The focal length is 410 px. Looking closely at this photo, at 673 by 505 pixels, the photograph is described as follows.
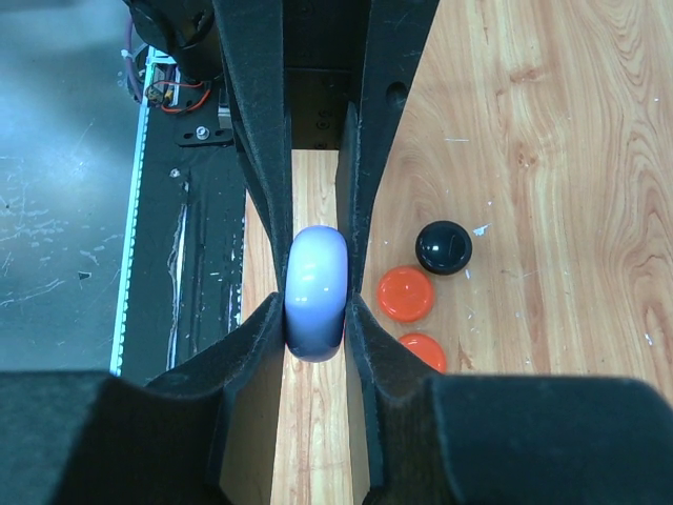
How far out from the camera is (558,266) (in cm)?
35.7

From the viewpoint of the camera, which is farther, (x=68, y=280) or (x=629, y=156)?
(x=68, y=280)

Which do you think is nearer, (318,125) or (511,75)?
(318,125)

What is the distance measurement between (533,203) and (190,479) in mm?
384

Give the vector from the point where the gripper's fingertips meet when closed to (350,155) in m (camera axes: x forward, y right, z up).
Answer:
(0.001, 0.013, 0.054)

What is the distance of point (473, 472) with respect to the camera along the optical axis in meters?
0.030

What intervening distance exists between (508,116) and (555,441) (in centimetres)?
42.2

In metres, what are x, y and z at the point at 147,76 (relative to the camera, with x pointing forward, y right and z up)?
(0.468, -0.215, 0.200)

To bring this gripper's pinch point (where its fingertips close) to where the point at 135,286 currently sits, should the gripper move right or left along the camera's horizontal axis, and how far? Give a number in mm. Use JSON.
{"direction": "left", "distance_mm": 192}

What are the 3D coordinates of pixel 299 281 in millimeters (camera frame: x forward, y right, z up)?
(131, -11, -10)

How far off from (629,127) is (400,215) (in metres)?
0.227

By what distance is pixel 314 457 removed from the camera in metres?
0.350

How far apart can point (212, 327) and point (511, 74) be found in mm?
386

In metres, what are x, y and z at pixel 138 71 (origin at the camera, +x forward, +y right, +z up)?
(0.474, -0.229, 0.209)

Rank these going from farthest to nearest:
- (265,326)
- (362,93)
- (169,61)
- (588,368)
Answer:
(169,61), (588,368), (362,93), (265,326)

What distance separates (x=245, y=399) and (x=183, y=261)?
358 mm

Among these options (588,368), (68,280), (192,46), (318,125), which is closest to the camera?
(318,125)

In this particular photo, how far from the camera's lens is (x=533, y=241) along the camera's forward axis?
365mm

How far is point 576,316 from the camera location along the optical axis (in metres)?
0.346

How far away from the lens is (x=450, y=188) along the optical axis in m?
0.388

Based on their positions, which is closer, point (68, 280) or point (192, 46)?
point (192, 46)

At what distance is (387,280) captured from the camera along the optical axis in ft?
1.173

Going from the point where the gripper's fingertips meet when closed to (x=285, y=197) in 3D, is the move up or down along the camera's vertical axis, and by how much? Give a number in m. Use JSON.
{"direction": "up", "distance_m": 0.038}

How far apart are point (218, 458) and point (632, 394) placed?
0.177ft

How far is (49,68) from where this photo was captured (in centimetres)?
49.0

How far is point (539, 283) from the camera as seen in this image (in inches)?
14.03

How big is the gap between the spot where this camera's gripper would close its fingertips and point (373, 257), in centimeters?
23.9
